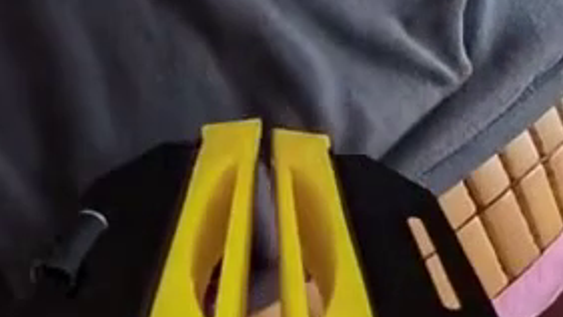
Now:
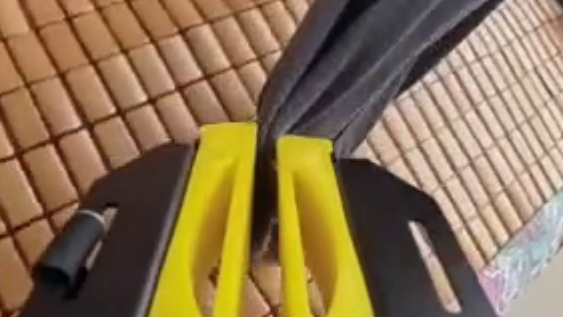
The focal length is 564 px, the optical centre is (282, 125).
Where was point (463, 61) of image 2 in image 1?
out of view
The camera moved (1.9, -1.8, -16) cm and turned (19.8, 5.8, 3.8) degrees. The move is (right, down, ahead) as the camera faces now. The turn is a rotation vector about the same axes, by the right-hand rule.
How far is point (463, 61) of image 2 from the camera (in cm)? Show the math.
In image 1: out of view, so can't triangulate
Depth by eye ≈ 56.2 cm
